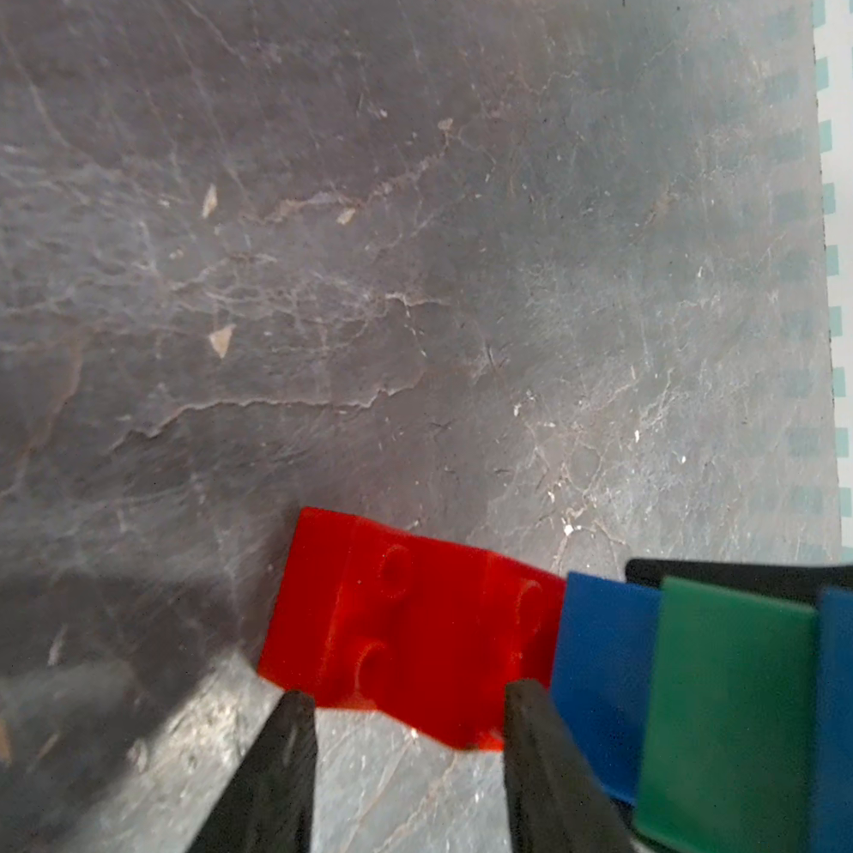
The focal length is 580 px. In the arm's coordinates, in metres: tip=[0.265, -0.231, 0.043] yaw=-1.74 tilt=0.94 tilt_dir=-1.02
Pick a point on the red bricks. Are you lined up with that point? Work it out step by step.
Red bricks: at (403, 617)
Going straight down, the gripper lands at: (350, 698)
Offset right in the picture ≈ 0.011 m
Offset up in the picture ≈ 0.012 m
Picture right, in the arm's axes = (cos(yaw), sin(yaw)) = (cos(-1.74), sin(-1.74)) = (-0.168, -0.986)
Picture up, in the arm's axes = (-sin(yaw), cos(yaw)) = (0.986, -0.168)
Move = offset right × picture right + offset up × picture up = 0.011 × (-0.168, -0.986) + 0.012 × (0.986, -0.168) = (0.010, -0.013) m
Target = tip + move = (0.265, -0.231) + (0.010, -0.013) = (0.275, -0.244) m
Length of the move = √(0.010² + (-0.013)²) = 0.016 m
Lined up (within 0.02 m)? 0.016 < 0.02, so yes
